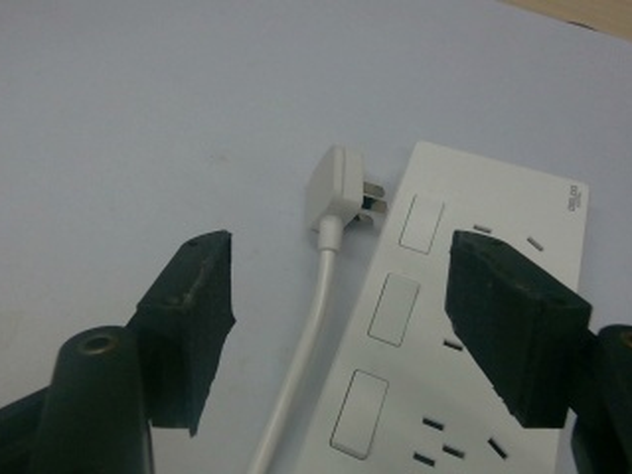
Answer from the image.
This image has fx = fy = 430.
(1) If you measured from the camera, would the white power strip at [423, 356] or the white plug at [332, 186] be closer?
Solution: the white power strip
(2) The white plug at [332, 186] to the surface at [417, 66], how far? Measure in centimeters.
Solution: 13.7cm
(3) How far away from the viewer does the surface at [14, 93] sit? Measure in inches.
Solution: 11.4in
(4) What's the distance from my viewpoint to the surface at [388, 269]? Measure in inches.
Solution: 7.5in
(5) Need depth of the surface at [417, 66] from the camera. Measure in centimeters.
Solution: 28.5cm
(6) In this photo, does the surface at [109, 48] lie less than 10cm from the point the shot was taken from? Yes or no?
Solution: no
